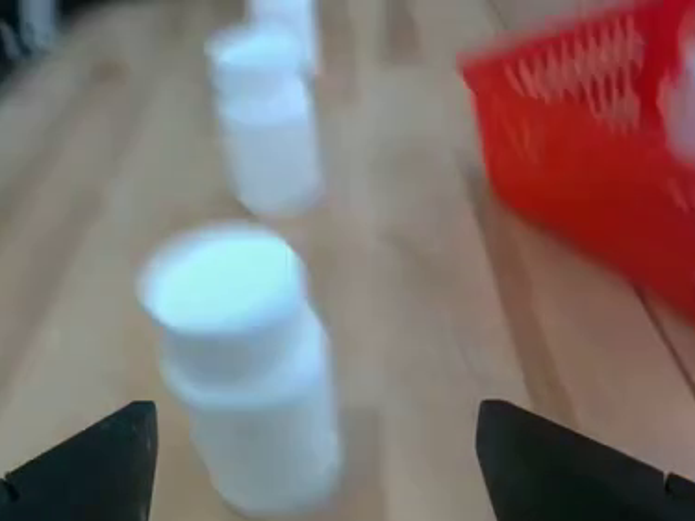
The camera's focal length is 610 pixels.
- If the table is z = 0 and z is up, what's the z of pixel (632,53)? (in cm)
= 3.8
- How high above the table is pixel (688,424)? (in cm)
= 0.0
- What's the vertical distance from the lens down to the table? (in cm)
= 15.0
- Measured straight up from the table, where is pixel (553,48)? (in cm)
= 5.2
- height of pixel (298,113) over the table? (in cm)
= 4.4
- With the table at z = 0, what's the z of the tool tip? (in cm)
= 6.1
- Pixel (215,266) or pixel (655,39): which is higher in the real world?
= pixel (215,266)
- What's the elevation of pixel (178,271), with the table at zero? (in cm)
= 7.0
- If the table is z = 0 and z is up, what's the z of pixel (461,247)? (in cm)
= 0.0
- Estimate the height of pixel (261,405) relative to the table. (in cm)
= 4.8
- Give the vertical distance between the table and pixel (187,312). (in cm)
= 6.9
